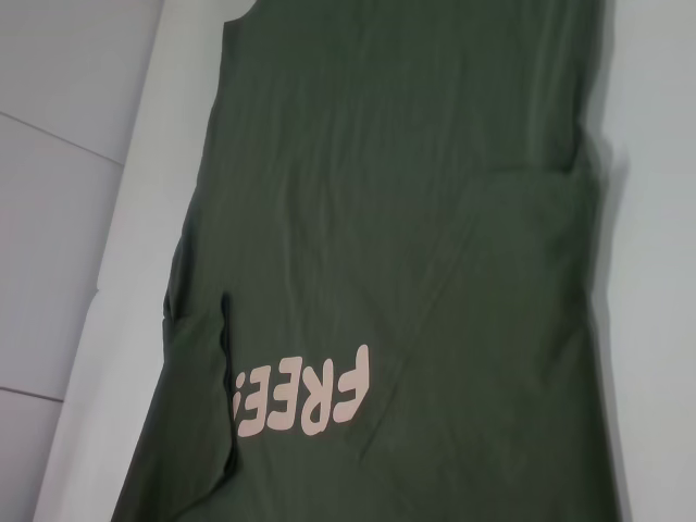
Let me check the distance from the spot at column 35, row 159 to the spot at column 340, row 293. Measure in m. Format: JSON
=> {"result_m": 0.727}
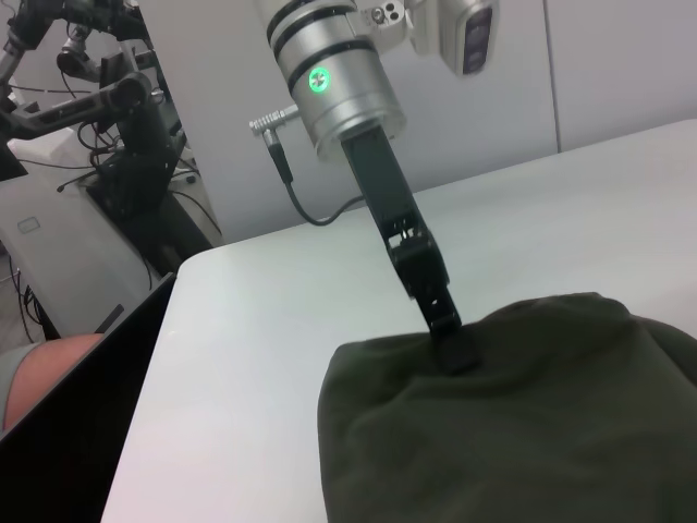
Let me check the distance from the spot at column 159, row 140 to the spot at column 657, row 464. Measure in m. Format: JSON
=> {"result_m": 1.263}
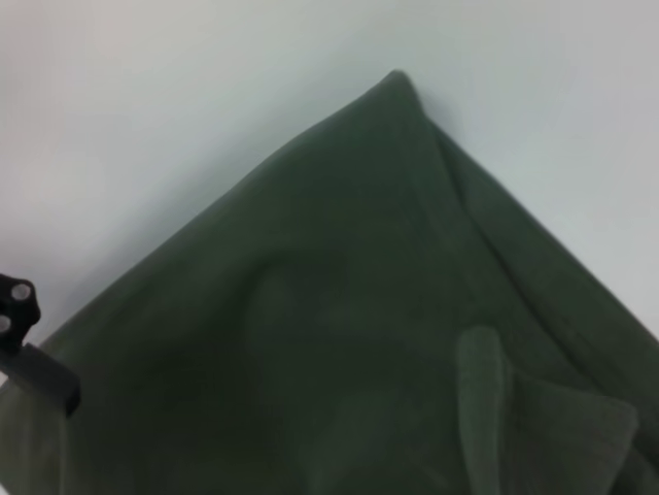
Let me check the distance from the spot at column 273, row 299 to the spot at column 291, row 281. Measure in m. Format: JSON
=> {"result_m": 0.012}
